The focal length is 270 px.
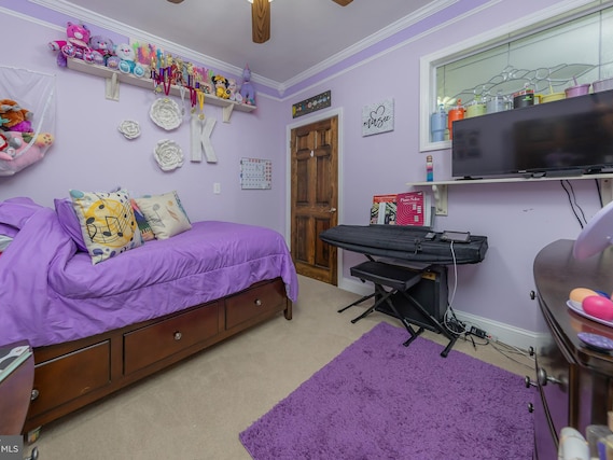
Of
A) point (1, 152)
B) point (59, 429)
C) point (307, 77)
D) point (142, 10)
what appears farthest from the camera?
point (307, 77)

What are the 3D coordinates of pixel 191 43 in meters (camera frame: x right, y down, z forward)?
(-1.18, -1.90, 2.71)

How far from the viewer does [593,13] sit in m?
1.82

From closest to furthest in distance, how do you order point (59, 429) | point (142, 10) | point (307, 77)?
point (59, 429), point (142, 10), point (307, 77)

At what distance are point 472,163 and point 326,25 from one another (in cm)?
178

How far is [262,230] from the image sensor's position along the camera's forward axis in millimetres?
2237

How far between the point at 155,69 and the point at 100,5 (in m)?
0.54

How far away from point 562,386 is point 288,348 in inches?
65.6

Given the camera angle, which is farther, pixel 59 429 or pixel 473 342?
pixel 473 342

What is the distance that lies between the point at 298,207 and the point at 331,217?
61 centimetres

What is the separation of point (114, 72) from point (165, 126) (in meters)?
0.56

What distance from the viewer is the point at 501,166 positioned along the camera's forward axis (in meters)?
1.98

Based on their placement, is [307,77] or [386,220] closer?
[386,220]

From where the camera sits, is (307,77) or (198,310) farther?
(307,77)

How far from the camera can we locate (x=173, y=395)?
1.50 m

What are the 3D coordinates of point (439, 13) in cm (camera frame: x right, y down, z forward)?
(109, -180, 232)

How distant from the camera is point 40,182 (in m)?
2.06

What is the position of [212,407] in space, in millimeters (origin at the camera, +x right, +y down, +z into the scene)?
(-507, 954, 1430)

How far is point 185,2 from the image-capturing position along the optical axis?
6.97 feet

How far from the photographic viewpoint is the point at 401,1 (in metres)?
2.26

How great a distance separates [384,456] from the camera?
1193 millimetres

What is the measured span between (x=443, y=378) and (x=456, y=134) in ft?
5.63

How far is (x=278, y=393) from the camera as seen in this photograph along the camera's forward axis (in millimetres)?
1539
